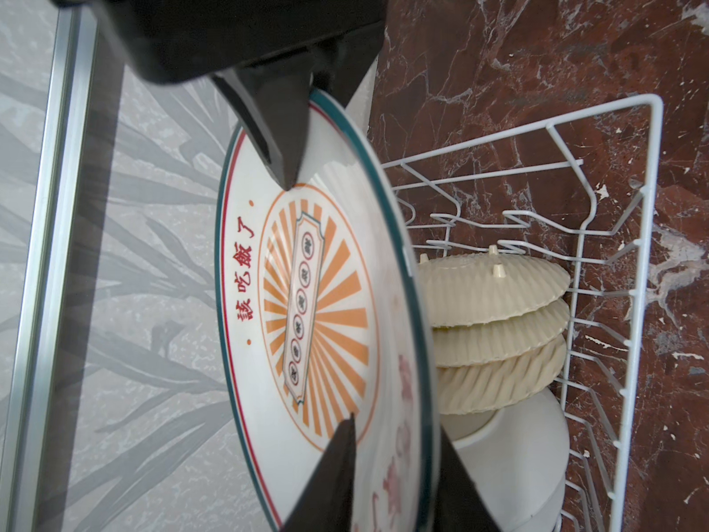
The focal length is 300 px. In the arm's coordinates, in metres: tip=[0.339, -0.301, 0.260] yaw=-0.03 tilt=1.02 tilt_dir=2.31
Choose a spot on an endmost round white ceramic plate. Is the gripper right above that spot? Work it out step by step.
Endmost round white ceramic plate: pixel (325, 331)
Spot straight below the gripper: (606, 366)
Offset right in the image ≈ -0.052 m
Offset up in the image ≈ 0.030 m
Image right, in the arm's axes = (cos(yaw), sin(yaw)) = (cos(-0.03), sin(-0.03)) = (1.000, -0.030)
Image up, in the arm's axes = (-sin(yaw), cos(yaw)) = (0.030, 1.000)
Move = offset right * image right + offset up * image up = -0.052 * (1.000, -0.030) + 0.030 * (0.030, 1.000) = (-0.051, 0.032) m
Target = tip + move = (0.339, -0.301) + (-0.051, 0.032) = (0.288, -0.269) m
Distance to move = sqrt((-0.051)^2 + 0.032^2) = 0.060 m
Lined up (within 0.02 m)? 0.060 >= 0.02, so no
